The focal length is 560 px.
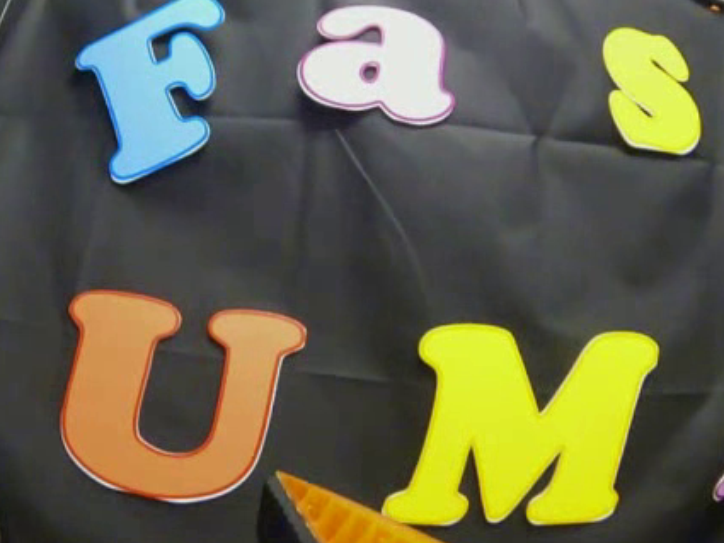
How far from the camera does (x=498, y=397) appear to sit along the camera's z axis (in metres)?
0.62

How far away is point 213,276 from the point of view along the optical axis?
0.65 meters

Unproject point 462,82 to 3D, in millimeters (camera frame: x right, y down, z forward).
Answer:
(159, -286, 710)

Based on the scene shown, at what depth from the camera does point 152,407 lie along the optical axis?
1.969ft

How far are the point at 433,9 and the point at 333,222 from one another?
0.41 meters

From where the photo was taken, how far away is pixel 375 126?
0.69m

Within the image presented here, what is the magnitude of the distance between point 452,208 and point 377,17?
1.122 ft

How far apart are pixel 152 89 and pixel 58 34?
260 mm

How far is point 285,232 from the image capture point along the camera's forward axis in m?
0.67

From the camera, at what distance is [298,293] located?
65.5 centimetres

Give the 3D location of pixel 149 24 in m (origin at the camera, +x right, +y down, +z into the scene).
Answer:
(-0.302, -0.448, 0.722)

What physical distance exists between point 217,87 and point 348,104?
19.2 cm

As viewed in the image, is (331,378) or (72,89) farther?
(72,89)

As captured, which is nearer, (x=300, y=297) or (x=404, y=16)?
(x=300, y=297)

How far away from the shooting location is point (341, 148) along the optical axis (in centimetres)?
69.3

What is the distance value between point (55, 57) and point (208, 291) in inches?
21.15

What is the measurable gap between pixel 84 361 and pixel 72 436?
0.11 m

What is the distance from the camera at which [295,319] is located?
646 millimetres

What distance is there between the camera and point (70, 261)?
645 mm

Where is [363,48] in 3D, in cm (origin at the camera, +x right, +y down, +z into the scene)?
(2.6, -35.3, 71.9)

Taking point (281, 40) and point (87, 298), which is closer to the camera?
point (87, 298)
